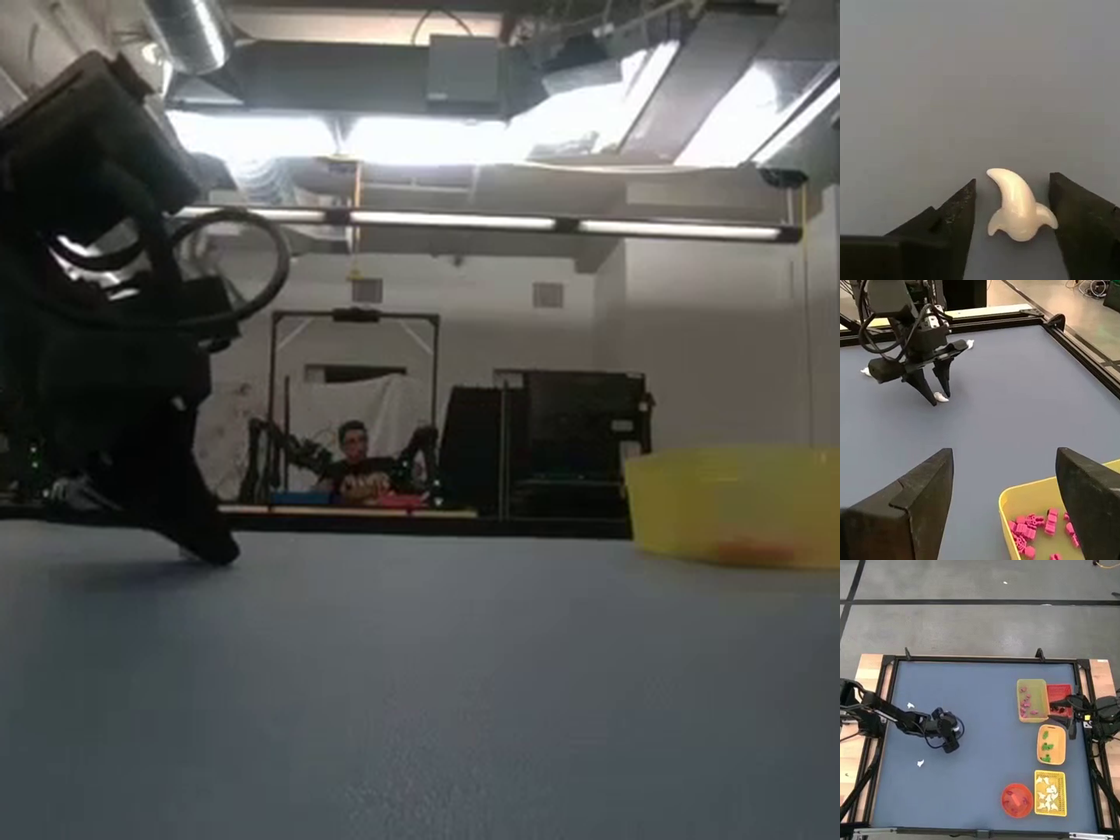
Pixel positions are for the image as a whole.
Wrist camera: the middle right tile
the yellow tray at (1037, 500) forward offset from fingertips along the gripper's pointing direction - 15 cm
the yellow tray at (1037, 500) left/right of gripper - right
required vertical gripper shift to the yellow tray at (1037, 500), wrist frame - down: 14 cm
